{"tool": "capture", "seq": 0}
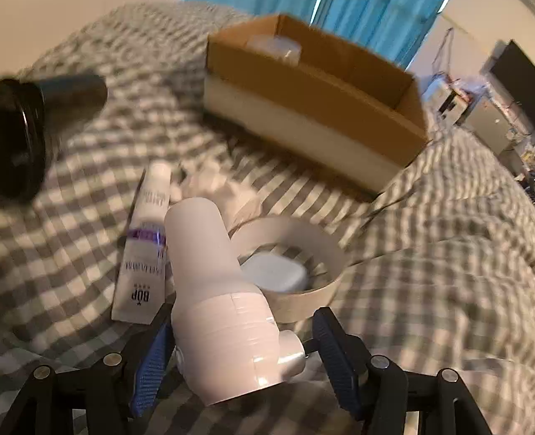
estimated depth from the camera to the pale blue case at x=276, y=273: 17.9 centimeters
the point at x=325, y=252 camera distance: 20.3 centimeters
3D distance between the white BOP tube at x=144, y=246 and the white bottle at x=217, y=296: 8.6 centimeters
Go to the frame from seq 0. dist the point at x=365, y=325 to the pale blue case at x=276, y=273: 7.2 centimeters
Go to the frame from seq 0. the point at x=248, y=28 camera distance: 25.4 centimeters
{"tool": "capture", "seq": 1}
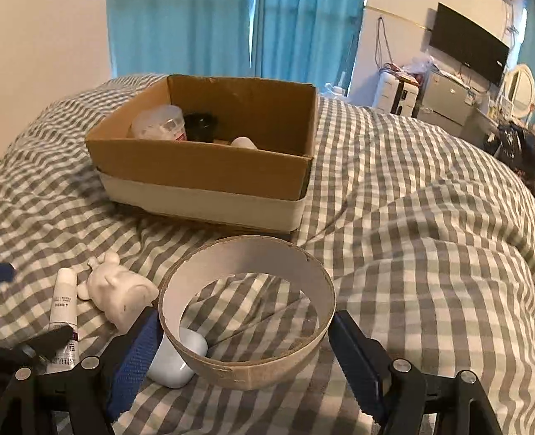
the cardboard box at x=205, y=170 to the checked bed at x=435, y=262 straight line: 19.4 centimeters
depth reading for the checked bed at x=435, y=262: 15.8 centimeters
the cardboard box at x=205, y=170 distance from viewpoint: 20.8 centimeters
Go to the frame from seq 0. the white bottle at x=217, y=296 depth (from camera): 9.3 centimeters
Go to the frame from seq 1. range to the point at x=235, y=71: 193.8 centimeters
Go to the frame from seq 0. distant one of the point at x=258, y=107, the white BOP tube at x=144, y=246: the point at x=258, y=107
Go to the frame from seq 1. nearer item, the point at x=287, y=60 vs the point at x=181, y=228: the point at x=181, y=228
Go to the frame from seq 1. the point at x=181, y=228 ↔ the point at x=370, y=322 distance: 21.0 centimeters
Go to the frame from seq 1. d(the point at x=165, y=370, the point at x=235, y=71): 225.5 centimeters
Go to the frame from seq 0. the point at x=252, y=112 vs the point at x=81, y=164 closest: the point at x=81, y=164
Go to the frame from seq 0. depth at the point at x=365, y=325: 13.8 centimeters
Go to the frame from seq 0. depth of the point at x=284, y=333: 9.8 centimeters
